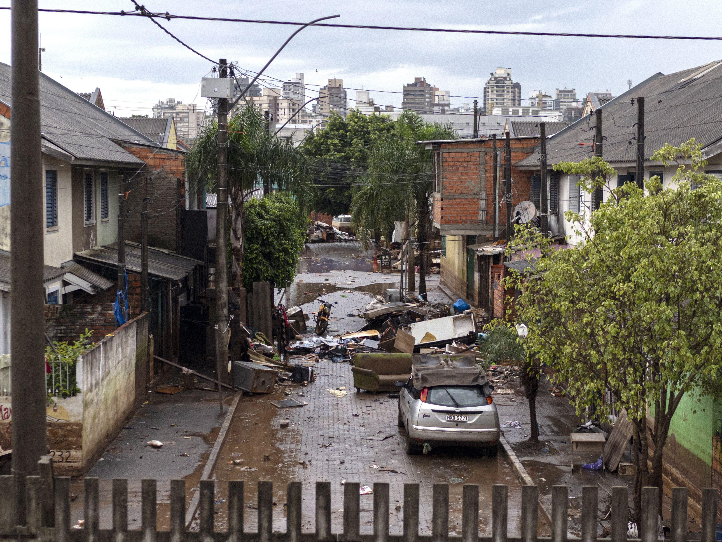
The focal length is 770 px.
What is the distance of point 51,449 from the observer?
1234 centimetres

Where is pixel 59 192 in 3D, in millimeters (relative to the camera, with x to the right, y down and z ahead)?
(-6862, -1781, 17675)

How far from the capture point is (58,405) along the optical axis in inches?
487

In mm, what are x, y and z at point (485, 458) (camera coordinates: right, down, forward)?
(2383, 3590, 14684)

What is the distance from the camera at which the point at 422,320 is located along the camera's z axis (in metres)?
26.9

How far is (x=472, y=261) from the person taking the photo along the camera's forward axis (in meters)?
34.1

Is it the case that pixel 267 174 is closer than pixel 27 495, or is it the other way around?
pixel 27 495

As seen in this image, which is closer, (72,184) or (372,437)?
(372,437)

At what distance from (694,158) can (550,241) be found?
6.84ft

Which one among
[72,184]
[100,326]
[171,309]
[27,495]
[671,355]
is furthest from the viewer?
[171,309]

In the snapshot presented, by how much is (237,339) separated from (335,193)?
4223 cm

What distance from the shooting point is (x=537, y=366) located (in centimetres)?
1548

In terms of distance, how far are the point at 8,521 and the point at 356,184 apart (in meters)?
37.0

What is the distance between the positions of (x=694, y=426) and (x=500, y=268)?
1631 cm

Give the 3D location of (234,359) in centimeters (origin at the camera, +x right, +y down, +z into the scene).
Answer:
(-336, 235, 2049)

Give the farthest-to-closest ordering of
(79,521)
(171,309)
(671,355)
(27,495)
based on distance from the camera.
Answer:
(171,309)
(79,521)
(671,355)
(27,495)

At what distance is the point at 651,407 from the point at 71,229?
45.0 feet

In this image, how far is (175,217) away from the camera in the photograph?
80.6 ft

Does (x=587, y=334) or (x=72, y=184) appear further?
(x=72, y=184)

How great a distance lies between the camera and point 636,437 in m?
9.61

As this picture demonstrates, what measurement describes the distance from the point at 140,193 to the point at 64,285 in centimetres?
687

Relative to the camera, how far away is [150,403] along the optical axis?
59.0 feet

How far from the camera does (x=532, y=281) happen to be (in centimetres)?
1019
